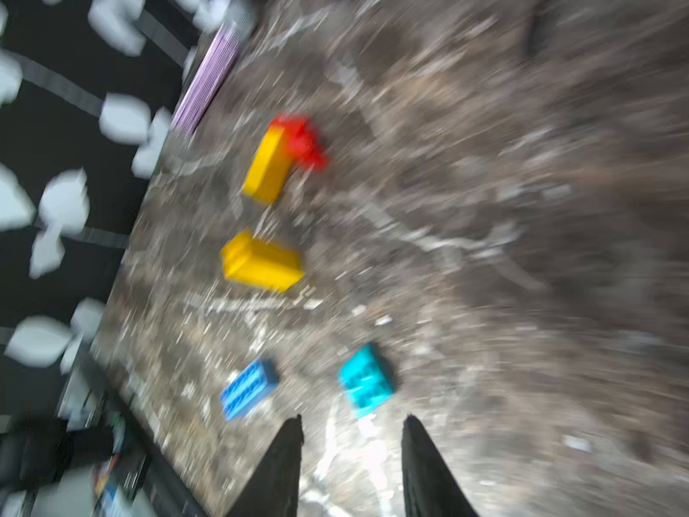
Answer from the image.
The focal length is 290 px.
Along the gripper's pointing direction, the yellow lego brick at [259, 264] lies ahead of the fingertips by 19.2 cm.
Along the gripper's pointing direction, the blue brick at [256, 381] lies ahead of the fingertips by 16.1 cm.
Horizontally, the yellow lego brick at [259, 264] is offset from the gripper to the left.
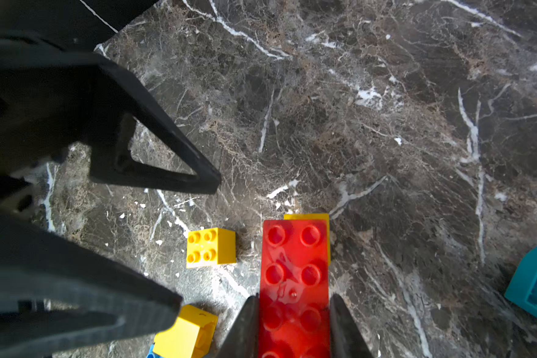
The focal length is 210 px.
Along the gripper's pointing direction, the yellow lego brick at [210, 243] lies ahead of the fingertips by 8.7 cm.
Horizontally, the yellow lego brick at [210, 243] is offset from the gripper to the left.
